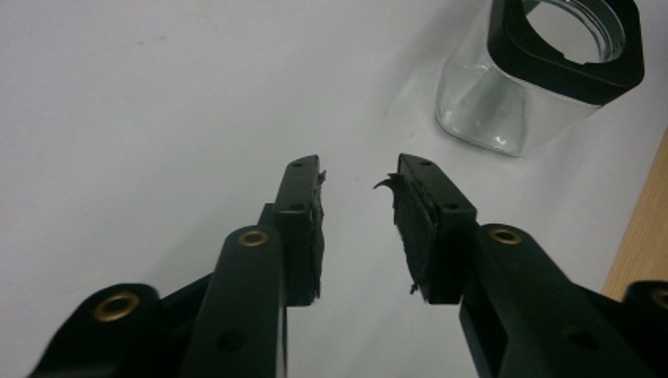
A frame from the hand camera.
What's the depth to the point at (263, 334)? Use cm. 5.0 cm
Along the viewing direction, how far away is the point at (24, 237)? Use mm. 168 mm
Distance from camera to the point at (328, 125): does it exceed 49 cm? no
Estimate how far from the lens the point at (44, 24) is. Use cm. 21.0 cm
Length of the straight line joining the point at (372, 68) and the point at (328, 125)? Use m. 0.059 m
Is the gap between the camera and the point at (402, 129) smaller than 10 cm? no
